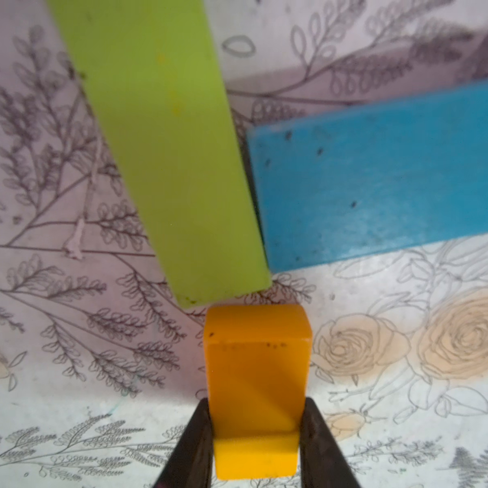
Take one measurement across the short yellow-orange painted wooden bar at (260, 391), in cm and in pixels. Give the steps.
Real size ~ 2.8 cm
Edge pixels: (208, 393), (305, 391)
Size in pixels = sqrt((305 - 208)**2 + (393 - 391)**2) = 97 px
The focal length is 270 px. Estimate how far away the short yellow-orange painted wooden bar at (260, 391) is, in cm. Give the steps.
Distance = focal length * real size / size in pixels = 270 * 2.8 / 97 = 7.8 cm
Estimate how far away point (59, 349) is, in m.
0.083
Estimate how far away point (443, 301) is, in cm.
8.4
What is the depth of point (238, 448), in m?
0.085
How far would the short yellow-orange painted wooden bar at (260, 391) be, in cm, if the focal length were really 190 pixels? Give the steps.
Distance = focal length * real size / size in pixels = 190 * 2.8 / 97 = 5.5 cm
